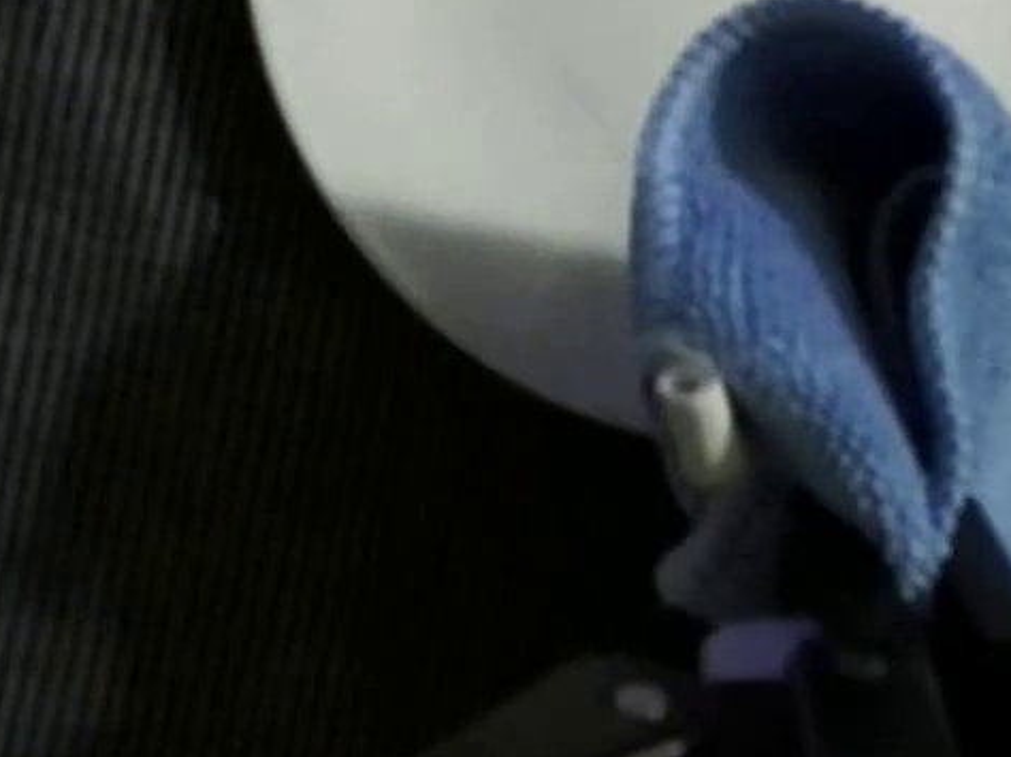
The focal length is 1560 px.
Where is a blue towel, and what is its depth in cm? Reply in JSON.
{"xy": [888, 265], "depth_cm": 15.1}
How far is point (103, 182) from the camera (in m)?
0.21
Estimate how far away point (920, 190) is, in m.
0.15
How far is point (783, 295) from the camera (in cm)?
14.5
